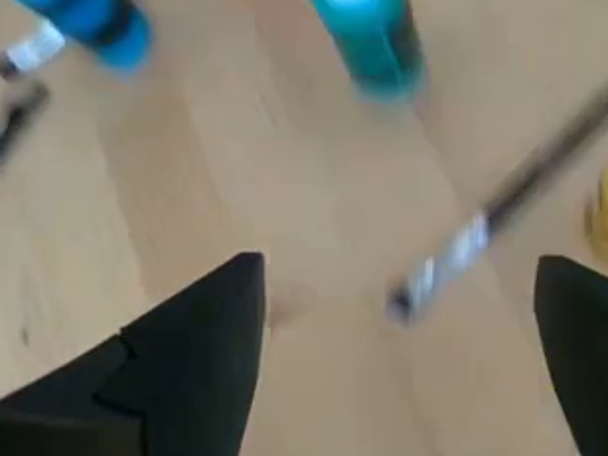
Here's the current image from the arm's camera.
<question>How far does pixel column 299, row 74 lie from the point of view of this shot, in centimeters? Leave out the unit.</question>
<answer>29.6</answer>
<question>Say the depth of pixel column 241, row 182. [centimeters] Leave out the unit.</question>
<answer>29.4</answer>
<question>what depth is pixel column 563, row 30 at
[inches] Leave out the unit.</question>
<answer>10.4</answer>
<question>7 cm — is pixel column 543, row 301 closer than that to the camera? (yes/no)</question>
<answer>No.</answer>
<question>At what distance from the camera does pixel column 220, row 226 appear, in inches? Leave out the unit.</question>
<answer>11.6</answer>
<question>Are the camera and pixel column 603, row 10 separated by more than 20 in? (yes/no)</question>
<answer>No.</answer>
